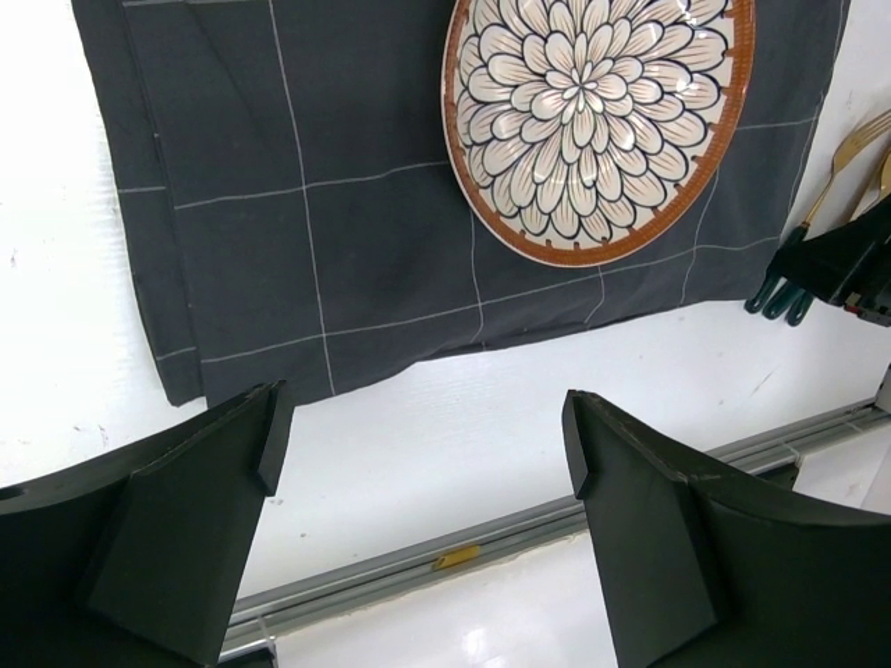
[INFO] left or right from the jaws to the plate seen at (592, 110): right
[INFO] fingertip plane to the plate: 24 cm
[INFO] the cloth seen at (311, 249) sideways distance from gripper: left 7 cm
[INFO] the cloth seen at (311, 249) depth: 30 cm
